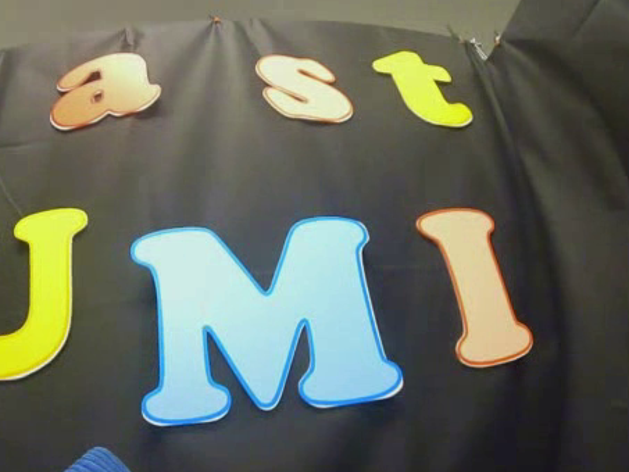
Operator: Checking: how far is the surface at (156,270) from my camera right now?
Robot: 610 mm
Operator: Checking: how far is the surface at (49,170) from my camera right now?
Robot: 681 mm
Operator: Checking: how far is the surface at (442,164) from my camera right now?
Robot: 853 mm
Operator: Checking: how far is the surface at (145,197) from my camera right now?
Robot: 682 mm
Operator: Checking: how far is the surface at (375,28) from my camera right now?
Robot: 1111 mm
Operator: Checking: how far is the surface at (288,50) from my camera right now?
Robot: 988 mm
